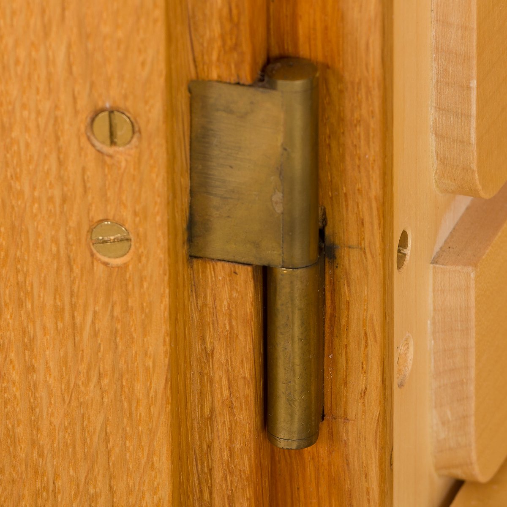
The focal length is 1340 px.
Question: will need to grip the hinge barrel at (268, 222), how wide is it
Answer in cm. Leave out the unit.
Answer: 2.1

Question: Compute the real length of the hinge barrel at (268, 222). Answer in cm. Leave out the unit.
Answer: 5.9

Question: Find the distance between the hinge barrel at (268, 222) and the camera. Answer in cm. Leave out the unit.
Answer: 21.9

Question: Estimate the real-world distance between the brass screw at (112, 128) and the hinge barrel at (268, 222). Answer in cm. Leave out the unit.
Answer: 2.9

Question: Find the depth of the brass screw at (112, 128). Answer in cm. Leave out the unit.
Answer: 21.6

